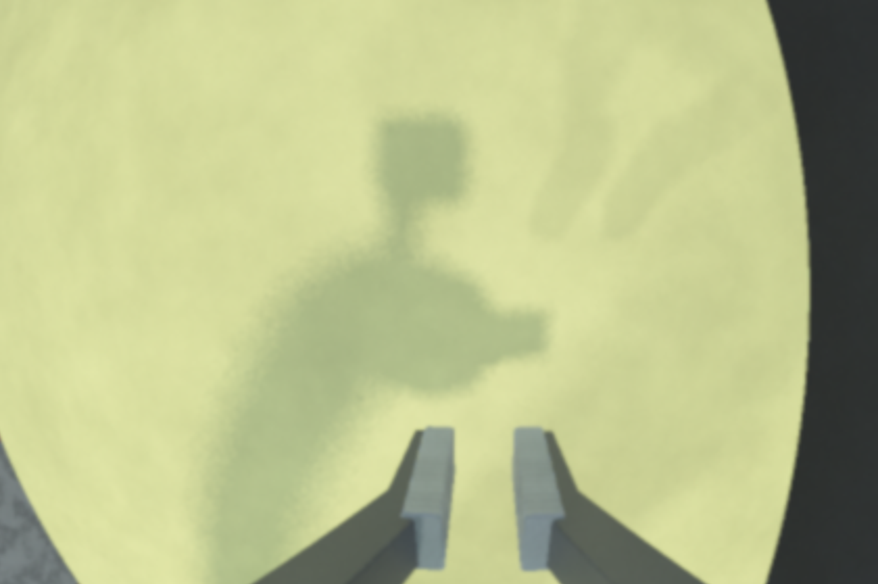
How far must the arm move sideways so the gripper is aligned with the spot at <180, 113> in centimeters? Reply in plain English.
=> Roughly 14.5 cm left for the spot at <180, 113>.
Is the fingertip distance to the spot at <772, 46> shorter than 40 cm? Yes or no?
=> Yes.
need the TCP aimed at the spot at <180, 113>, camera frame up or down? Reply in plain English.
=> I'd say up.
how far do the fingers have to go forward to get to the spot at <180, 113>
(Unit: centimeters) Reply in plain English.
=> About 7.3 cm along the axis.
